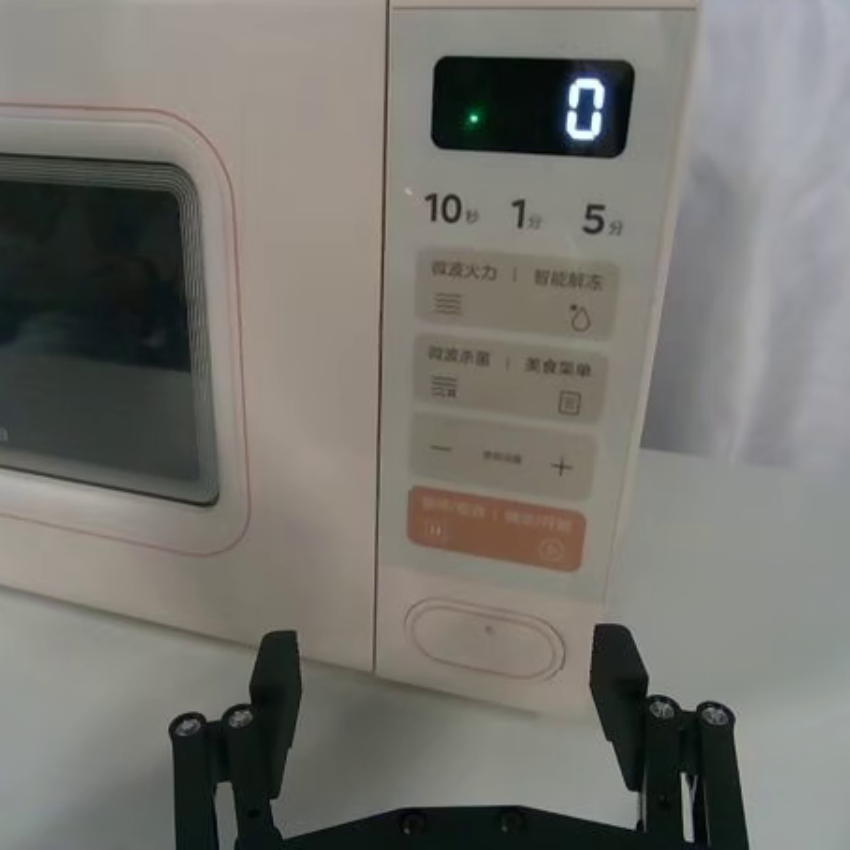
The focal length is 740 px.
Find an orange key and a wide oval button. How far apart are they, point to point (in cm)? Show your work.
Orange key: at (497, 527), depth ≈ 24.4 cm
Wide oval button: at (485, 641), depth ≈ 26.3 cm
Offset in the image plane ≈ 4.4 cm
Depth offset = 26.3 − 24.4 = 1.9 cm
Total distance = √(offset in the image plane² + depth offset²) = √(4.4² + 1.9²) = 4.8 cm
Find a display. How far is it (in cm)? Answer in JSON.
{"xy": [571, 109], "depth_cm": 19.4}
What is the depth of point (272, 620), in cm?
29.0
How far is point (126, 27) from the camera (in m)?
0.218
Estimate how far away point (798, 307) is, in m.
0.531
